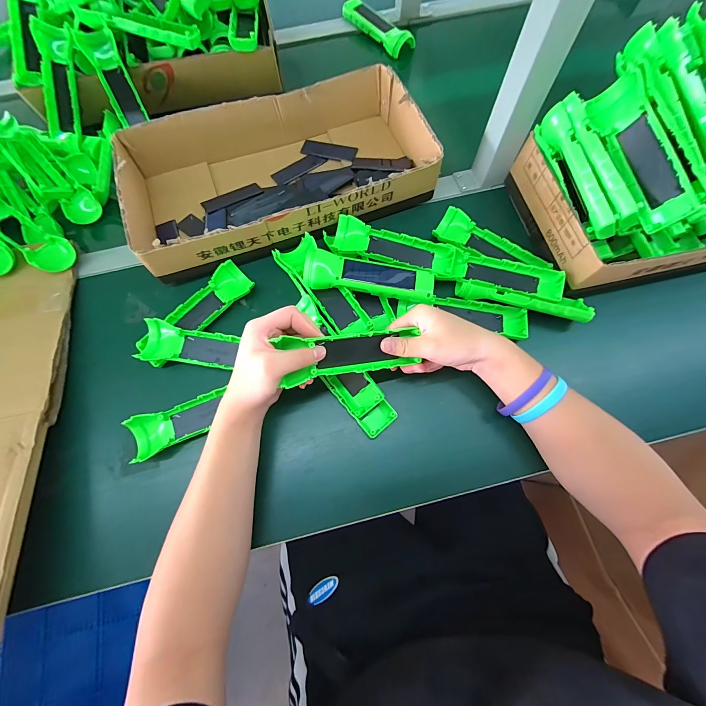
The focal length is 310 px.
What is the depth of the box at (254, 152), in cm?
44.0
